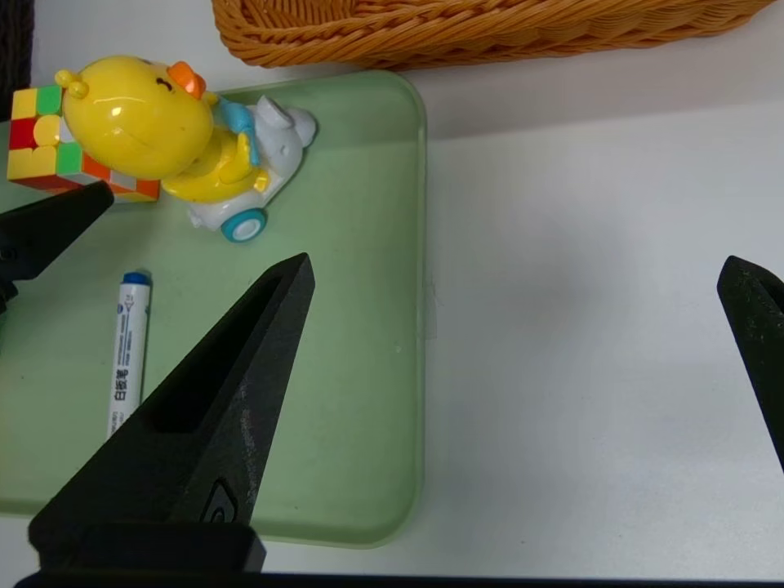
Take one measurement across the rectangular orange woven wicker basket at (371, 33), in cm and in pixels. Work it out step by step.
Physical span ≈ 25.0 cm
Edges: (221, 34), (715, 34)
Span in the image = 715 - 221 = 494 px
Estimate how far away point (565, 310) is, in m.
0.279
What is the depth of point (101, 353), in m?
0.338
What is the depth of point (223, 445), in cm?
8.0
